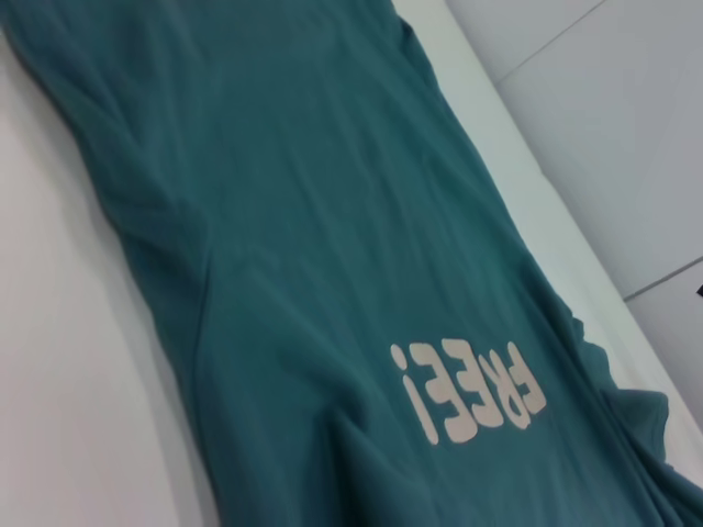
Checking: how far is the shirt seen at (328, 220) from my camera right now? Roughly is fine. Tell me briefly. Around 0.35 m.
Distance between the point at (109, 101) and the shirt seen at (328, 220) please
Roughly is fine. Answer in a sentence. That's roughly 0.13 m.
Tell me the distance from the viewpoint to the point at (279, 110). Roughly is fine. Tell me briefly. Somewhere near 0.38 m.
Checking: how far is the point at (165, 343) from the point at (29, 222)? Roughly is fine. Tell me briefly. Looks like 0.05 m.
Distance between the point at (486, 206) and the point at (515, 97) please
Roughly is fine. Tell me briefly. Looks like 0.53 m.
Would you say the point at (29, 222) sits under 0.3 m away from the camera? Yep
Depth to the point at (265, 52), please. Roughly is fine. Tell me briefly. Depth: 0.41 m.
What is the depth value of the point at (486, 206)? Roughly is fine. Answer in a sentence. It's about 0.56 m away.
